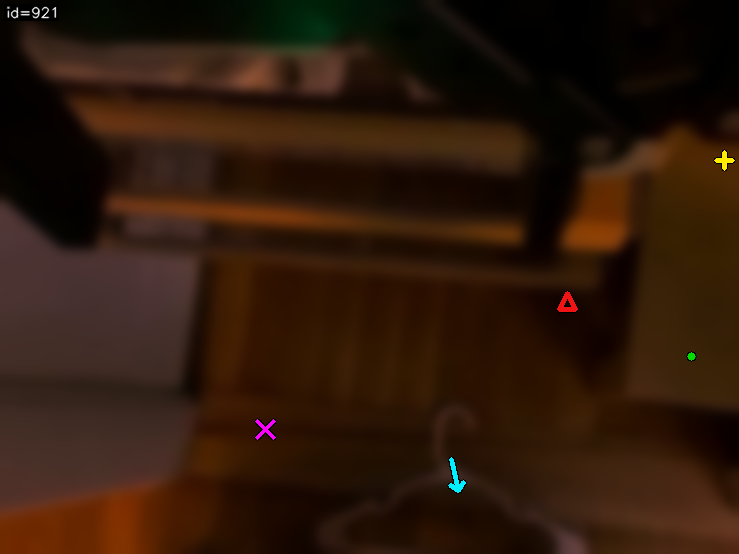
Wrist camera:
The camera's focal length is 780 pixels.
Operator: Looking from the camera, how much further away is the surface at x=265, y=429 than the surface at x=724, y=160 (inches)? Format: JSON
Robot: {"value_in": 16.2}
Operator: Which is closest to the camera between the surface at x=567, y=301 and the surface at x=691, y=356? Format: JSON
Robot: {"value": "surface at x=691, y=356"}
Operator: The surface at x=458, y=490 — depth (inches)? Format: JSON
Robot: {"value_in": 43.2}
